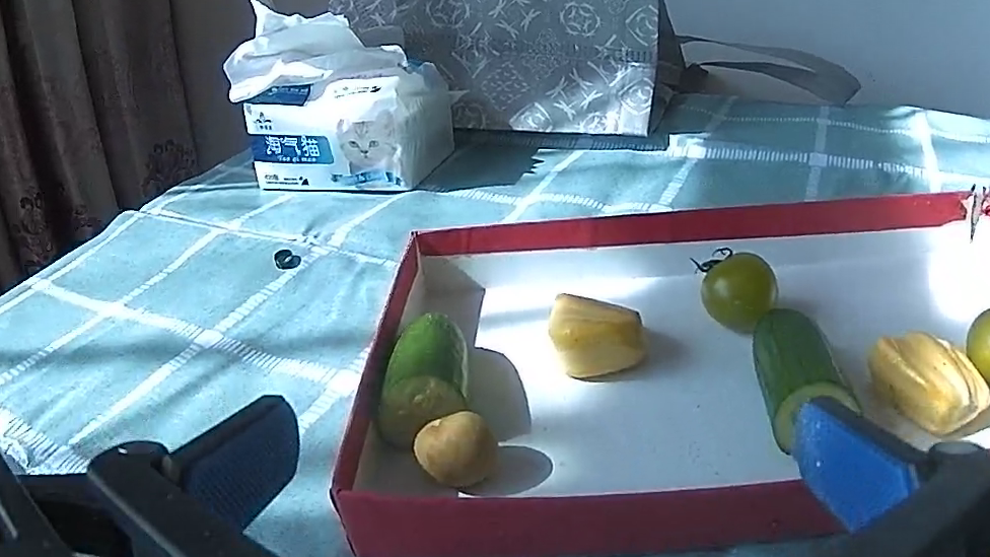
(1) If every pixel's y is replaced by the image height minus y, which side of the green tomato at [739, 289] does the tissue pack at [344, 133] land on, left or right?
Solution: left
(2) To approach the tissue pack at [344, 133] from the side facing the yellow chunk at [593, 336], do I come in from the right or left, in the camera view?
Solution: right
